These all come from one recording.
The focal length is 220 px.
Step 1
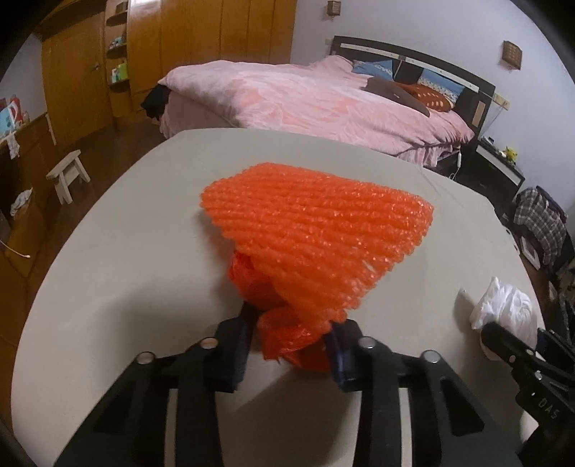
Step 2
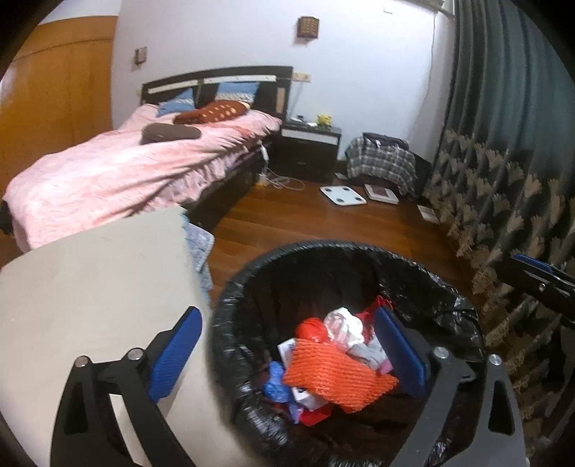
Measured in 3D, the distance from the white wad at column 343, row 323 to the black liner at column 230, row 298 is 18.4 centimetres.
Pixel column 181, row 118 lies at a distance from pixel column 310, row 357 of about 168.9 centimetres.
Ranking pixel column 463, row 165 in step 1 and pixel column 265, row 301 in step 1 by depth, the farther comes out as pixel column 463, row 165 in step 1.
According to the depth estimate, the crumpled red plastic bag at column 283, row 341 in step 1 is 8.5 centimetres from the camera.
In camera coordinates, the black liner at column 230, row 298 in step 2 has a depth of 22.2 centimetres.
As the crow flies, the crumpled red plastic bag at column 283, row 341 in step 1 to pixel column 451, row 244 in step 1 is 20.0 centimetres.
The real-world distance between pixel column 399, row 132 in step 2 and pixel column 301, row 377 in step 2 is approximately 215.5 centimetres.
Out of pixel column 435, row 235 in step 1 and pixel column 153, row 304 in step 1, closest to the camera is pixel column 153, row 304 in step 1.
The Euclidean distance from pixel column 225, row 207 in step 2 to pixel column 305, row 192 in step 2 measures 67.1 centimetres.
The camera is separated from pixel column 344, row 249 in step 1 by 8.0 centimetres.
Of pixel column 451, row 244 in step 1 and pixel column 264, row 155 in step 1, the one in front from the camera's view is pixel column 451, row 244 in step 1.
